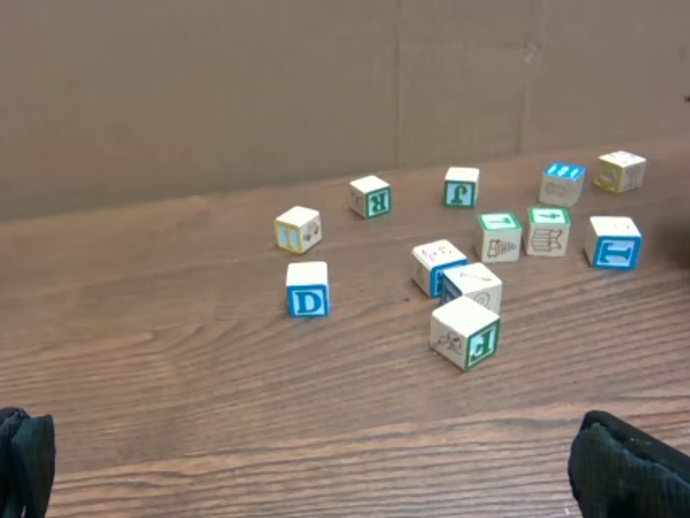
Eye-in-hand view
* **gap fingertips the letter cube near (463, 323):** 25.7 cm
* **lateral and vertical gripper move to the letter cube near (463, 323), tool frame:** right by 10.8 cm, then down by 11.1 cm
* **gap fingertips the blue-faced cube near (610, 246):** 39.7 cm
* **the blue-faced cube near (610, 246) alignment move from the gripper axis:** right by 24.6 cm, then down by 9.9 cm
